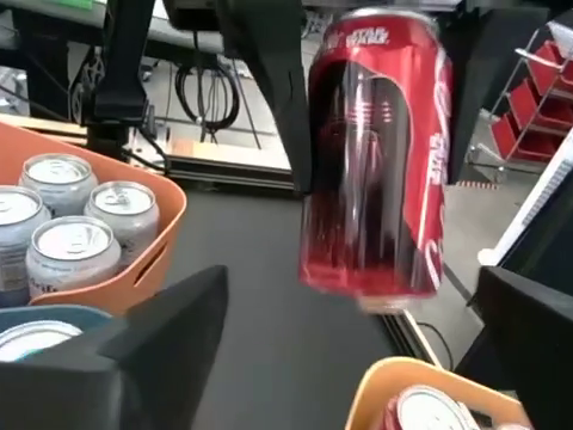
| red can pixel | (376, 161) |
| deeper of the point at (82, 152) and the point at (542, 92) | the point at (542, 92) |
